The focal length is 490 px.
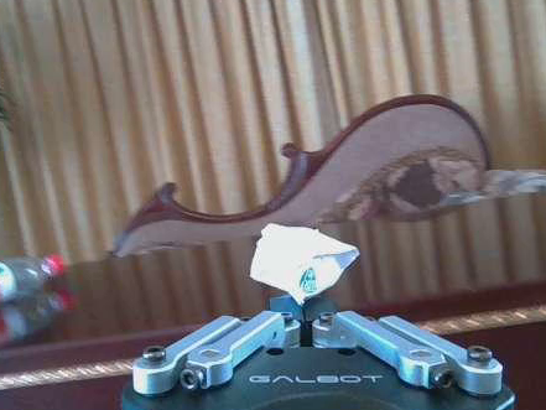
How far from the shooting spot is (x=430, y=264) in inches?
22.10

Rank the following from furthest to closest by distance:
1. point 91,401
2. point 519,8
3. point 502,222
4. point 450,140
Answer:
point 519,8 → point 450,140 → point 502,222 → point 91,401

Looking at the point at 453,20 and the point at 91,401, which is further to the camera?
the point at 453,20

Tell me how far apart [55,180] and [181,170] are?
74.0cm

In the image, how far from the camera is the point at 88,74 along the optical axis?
265.8 cm

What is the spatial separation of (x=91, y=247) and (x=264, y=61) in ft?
4.73

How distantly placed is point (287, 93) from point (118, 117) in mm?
952

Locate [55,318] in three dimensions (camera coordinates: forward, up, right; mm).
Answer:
(614, -144, -275)

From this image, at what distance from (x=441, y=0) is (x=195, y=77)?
134.5 centimetres

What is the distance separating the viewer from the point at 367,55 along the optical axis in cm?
254.4

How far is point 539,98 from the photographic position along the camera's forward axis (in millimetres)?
2439

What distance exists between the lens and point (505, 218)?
0.71 meters

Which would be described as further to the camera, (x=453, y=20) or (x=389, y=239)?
(x=453, y=20)

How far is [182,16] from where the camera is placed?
256.5 centimetres

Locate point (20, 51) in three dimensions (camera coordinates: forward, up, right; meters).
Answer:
(2.671, 0.857, -1.407)

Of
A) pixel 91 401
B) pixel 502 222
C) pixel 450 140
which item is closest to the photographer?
pixel 91 401

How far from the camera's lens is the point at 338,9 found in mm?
2498

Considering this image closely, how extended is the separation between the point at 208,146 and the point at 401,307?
7.448ft

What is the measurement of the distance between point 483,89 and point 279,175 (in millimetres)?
1148

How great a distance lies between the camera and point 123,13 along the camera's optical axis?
8.511 feet

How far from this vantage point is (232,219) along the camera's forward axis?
211.5 centimetres

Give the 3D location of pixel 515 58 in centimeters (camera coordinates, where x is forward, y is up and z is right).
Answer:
(244.6, 75.0, 124.4)
